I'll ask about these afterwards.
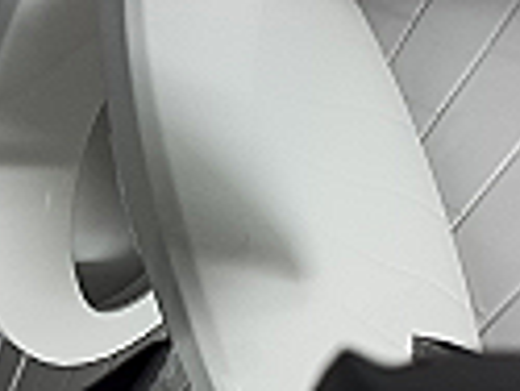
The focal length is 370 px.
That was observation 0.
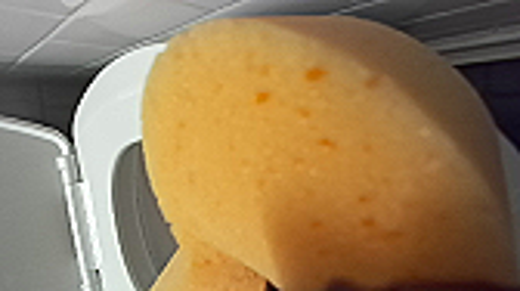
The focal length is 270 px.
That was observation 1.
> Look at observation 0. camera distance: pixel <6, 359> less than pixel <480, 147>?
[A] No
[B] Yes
[A]
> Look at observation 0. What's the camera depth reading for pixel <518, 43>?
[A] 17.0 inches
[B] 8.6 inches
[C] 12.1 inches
[A]
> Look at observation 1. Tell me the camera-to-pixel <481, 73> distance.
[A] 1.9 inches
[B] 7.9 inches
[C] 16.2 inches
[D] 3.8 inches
[C]
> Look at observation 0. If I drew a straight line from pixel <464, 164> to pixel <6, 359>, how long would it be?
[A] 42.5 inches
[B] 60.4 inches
[A]
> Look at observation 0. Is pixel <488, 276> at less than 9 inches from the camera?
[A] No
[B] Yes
[A]
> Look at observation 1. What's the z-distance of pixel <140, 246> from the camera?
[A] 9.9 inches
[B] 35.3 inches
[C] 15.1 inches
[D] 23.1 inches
[C]
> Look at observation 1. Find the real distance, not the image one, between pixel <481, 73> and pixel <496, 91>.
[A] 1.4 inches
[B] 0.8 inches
[A]
